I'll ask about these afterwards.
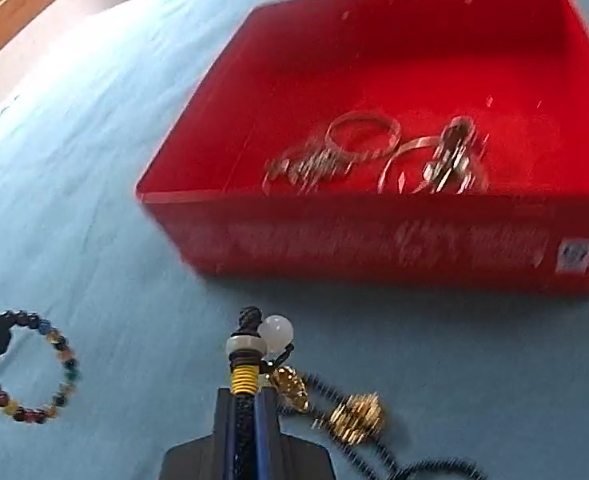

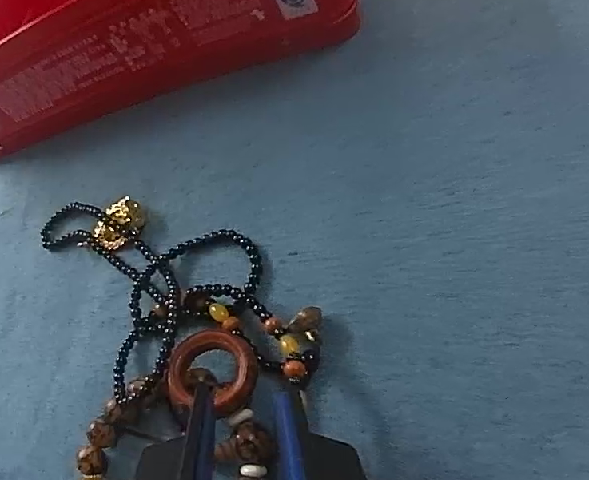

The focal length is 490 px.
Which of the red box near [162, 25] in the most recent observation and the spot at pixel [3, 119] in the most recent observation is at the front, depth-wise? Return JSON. {"value": "red box near [162, 25] in the most recent observation"}
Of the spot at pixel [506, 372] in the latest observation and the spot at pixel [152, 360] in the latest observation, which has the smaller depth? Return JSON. {"value": "spot at pixel [506, 372] in the latest observation"}
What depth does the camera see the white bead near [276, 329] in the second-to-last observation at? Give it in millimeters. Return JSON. {"value_mm": 145}
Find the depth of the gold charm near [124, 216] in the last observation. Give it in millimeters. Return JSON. {"value_mm": 192}
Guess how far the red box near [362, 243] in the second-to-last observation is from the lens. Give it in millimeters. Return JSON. {"value_mm": 235}
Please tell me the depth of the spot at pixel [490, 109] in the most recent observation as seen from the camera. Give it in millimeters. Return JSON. {"value_mm": 169}
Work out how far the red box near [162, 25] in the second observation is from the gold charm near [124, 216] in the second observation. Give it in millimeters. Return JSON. {"value_mm": 84}
